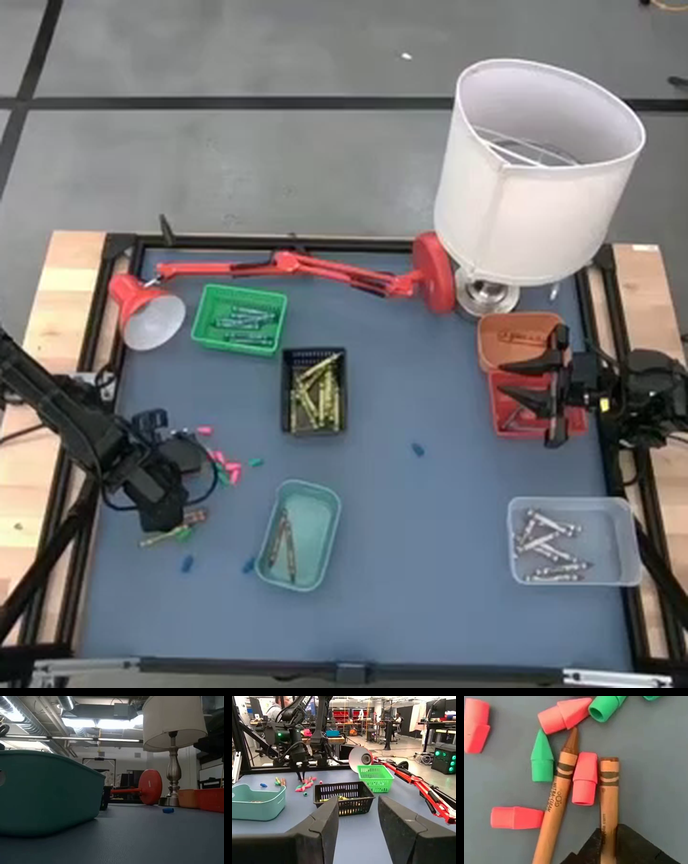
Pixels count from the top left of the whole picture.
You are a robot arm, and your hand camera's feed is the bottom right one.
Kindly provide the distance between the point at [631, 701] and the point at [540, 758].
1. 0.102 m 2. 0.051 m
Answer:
2
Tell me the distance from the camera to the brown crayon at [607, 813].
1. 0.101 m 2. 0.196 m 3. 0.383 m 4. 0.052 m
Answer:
1
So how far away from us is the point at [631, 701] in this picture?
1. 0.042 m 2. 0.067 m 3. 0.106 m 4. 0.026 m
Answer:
3
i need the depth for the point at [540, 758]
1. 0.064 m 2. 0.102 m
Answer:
2
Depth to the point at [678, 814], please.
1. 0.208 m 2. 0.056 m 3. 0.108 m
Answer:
3
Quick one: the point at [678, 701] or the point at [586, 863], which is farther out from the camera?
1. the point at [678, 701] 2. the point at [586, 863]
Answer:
1
